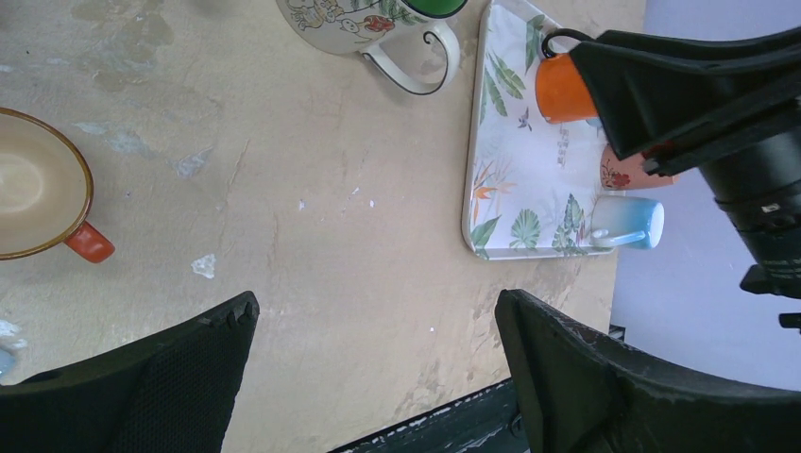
### pos of the handle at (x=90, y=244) relative to cam, x forward, y left, z up, in cm
(19.8, 15.6, -0.7)

